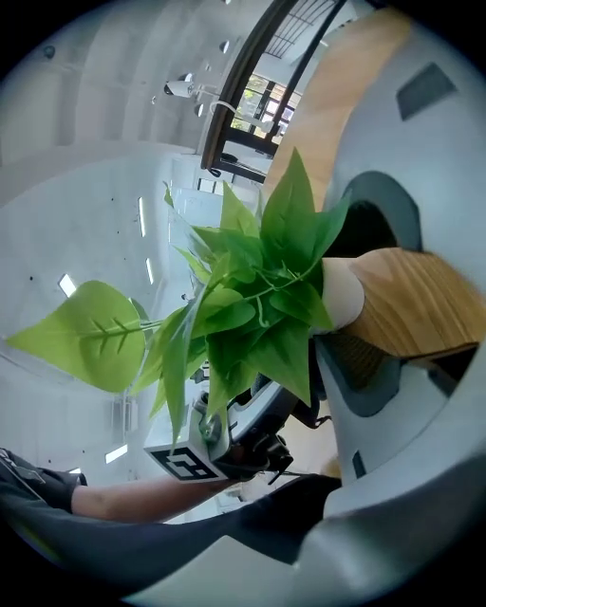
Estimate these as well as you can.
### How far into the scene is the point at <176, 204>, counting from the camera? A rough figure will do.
Close to 4.0 m.

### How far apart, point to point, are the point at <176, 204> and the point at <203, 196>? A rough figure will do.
~1.0 m

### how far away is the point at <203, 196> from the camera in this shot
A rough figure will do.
Depth: 4.0 m.

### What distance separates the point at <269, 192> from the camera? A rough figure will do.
The depth is 0.5 m.

